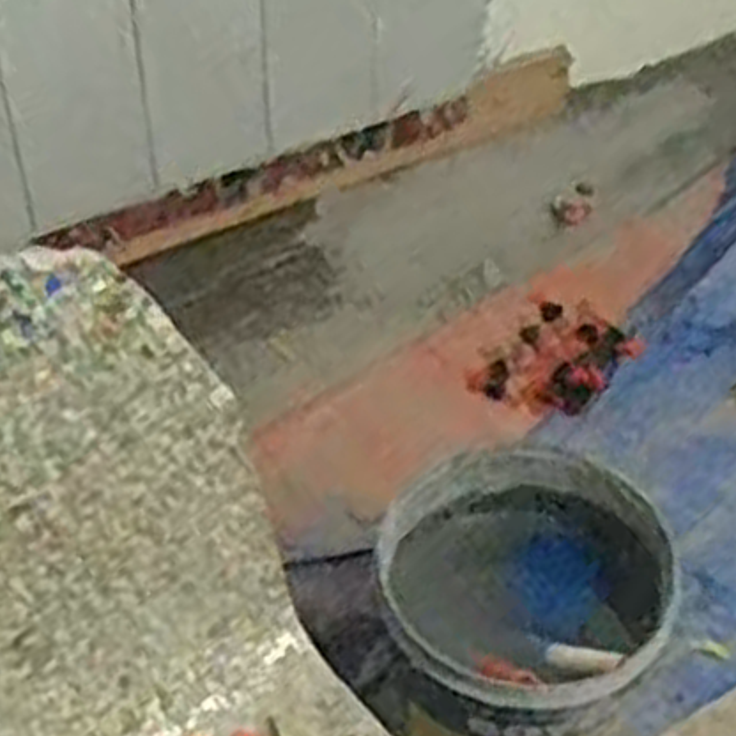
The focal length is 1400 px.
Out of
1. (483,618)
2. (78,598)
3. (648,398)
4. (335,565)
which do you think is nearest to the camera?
(78,598)

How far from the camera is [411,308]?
192.0 centimetres

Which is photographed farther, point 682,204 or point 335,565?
point 682,204

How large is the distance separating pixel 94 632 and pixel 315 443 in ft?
2.527

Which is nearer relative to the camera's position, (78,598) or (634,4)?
(78,598)

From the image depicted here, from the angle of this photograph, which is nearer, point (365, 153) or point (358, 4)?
point (358, 4)

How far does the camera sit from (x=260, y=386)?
1826 millimetres

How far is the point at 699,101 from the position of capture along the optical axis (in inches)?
80.58

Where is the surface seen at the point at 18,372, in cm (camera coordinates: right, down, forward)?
(-24.0, 0.4, 98.7)

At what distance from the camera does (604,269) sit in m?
2.043

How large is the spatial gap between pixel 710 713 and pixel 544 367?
56.7 cm

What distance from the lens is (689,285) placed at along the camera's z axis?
6.698 ft

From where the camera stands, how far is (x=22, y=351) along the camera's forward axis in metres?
0.982

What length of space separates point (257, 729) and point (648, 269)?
113.2 centimetres

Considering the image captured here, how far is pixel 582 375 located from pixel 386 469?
0.320 metres

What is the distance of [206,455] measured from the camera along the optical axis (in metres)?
1.101

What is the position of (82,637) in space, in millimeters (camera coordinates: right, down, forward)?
(-221, 210, 1099)

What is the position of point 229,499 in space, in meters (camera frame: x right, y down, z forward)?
(-0.110, 0.106, 1.127)

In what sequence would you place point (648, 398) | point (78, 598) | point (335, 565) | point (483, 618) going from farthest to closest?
1. point (648, 398)
2. point (335, 565)
3. point (483, 618)
4. point (78, 598)

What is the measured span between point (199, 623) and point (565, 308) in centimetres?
99.8

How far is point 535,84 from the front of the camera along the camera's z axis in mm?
1860

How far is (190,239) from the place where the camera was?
1722 mm

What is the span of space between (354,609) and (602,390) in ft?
1.678
